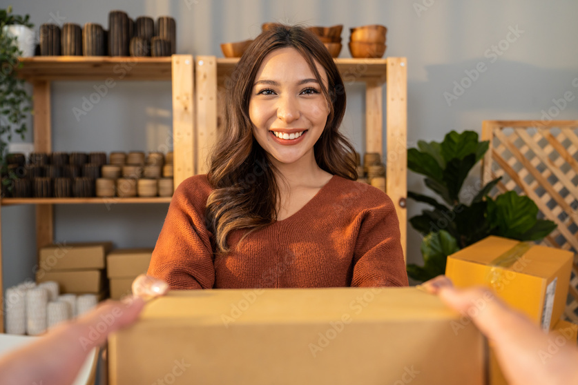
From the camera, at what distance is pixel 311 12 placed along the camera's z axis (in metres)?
2.41

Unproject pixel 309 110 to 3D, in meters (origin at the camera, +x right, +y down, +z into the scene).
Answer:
(0.04, -0.17, 0.98)

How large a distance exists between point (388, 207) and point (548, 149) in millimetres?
1720

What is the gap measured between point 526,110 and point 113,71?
6.94 ft

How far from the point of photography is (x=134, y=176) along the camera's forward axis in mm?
2042

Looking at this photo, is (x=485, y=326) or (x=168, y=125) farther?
(x=168, y=125)

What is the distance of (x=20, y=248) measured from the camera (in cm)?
240

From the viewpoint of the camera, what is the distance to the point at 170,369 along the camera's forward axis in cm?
32

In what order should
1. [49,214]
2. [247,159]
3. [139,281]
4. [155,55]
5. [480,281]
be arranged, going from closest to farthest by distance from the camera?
[139,281] → [247,159] → [480,281] → [155,55] → [49,214]

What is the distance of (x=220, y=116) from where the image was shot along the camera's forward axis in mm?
2210

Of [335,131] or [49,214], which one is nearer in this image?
[335,131]

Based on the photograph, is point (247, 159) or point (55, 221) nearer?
point (247, 159)

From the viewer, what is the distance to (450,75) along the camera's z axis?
8.10 feet

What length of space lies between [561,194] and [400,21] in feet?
4.19

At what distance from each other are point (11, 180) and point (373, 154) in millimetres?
1560

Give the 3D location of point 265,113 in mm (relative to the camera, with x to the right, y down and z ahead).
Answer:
(-49, -166, 985)

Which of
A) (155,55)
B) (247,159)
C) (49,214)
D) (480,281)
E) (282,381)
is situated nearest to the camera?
(282,381)

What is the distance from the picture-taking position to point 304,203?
1013 millimetres

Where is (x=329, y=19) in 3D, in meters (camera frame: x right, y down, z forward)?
(0.21, -0.89, 2.42)

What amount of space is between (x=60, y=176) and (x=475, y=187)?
6.64ft

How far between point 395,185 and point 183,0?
1.42 m

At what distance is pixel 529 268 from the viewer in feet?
4.65

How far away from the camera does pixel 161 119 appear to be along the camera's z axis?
241cm
